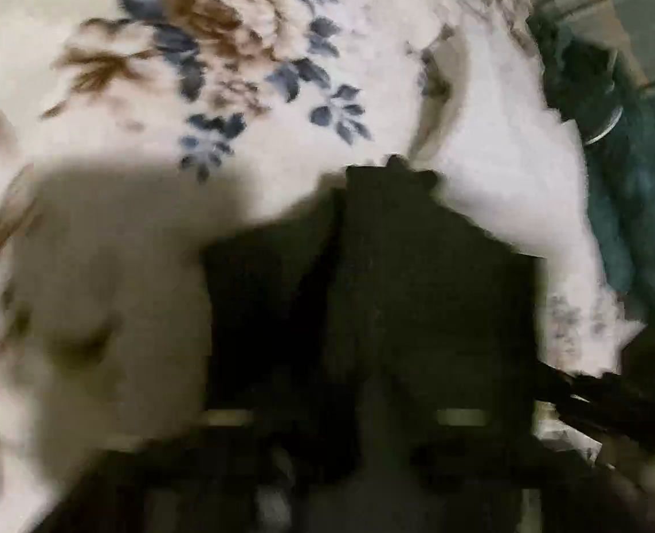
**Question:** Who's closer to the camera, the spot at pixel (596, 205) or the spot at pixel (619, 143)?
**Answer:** The spot at pixel (619, 143)

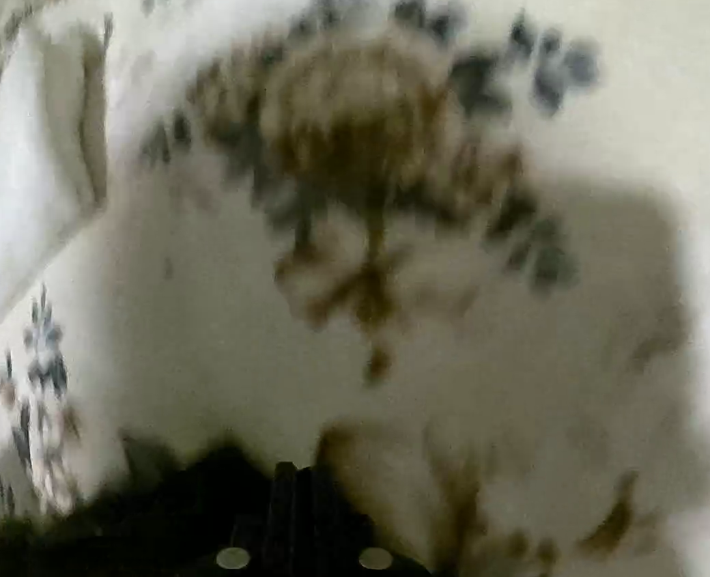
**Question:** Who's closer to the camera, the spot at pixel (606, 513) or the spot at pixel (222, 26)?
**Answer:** The spot at pixel (606, 513)

